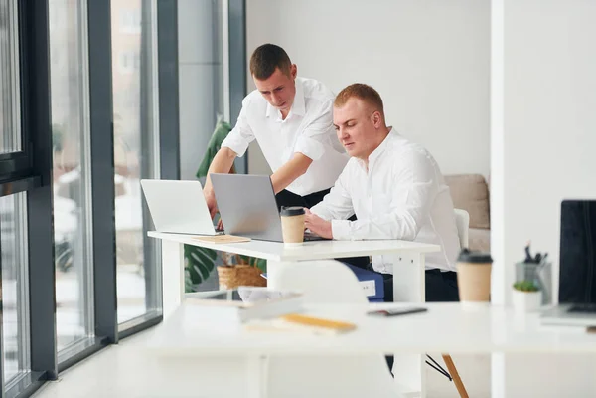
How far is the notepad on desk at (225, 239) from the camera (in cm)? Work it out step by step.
Edges: (193, 238), (250, 238)
Actual span ≈ 24.4 cm
Span in pixels = 250 - 193 = 57 px
Focal length ≈ 900 px
Distance = focal length * actual span / span in pixels = 900 * 24.4 / 57 = 385.3 cm
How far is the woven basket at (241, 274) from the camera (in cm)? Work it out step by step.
Edges: (217, 272), (263, 272)
Actual span ≈ 30.6 cm
Span in pixels = 263 - 217 = 46 px
Distance = focal length * actual span / span in pixels = 900 * 30.6 / 46 = 598.7 cm
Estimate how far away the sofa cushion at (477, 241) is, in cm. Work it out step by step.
Edges: (479, 228), (479, 250)
Actual span ≈ 16.7 cm
Span in pixels = 250 - 228 = 22 px
Distance = focal length * actual span / span in pixels = 900 * 16.7 / 22 = 683.2 cm
